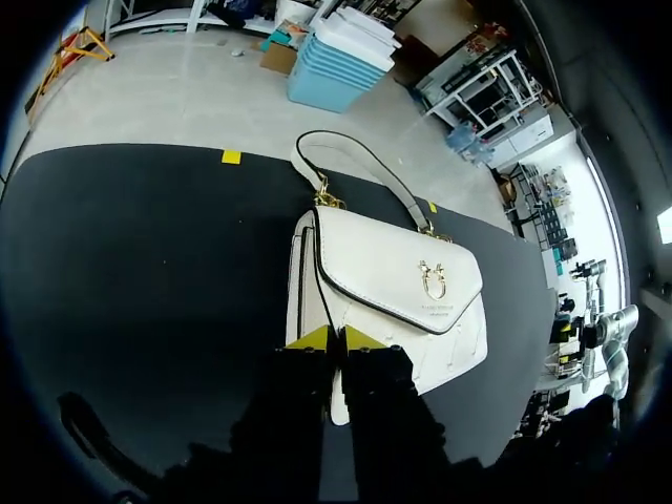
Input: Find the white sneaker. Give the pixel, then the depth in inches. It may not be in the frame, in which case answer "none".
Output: none
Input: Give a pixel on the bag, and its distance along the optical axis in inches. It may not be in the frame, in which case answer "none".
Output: (399, 289), 5.5 inches
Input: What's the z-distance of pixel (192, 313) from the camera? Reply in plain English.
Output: The range from the camera to pixel (192, 313) is 4.8 inches.
